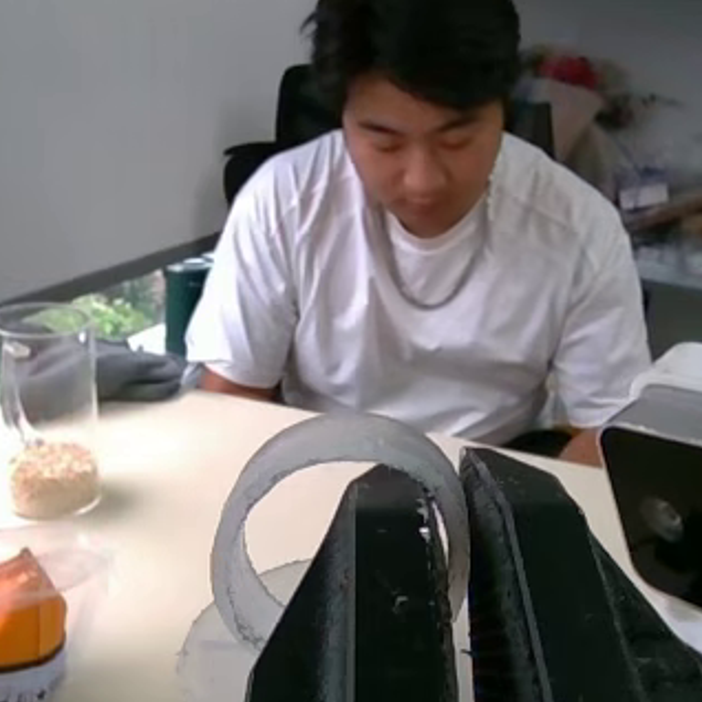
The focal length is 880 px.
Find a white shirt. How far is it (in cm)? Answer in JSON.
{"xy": [303, 312], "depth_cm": 100.9}
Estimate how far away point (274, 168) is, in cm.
95.4
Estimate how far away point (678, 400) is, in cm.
15.2
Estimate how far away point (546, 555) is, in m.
0.075
